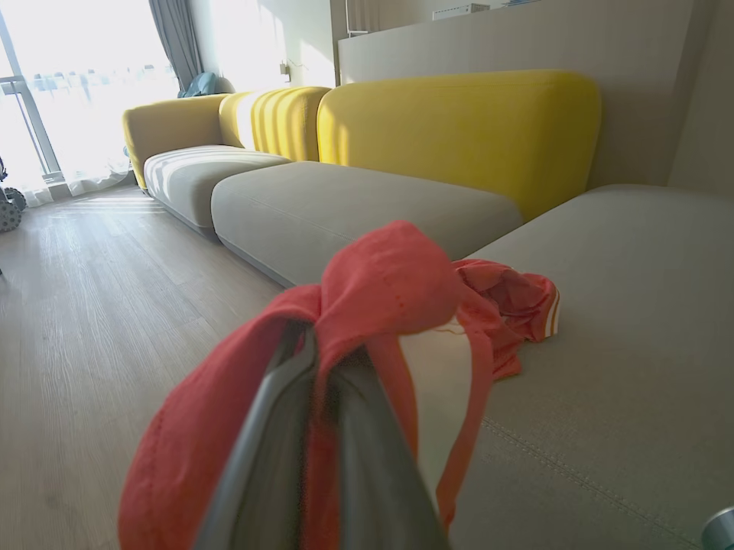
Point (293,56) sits 219.2 centimeters from the camera.
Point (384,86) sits 149.0 centimeters from the camera.
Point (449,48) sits 146.5 centimeters from the camera.
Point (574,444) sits 42.3 centimeters from the camera.
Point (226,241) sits 159.1 centimeters from the camera.
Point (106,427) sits 85.3 centimeters from the camera.
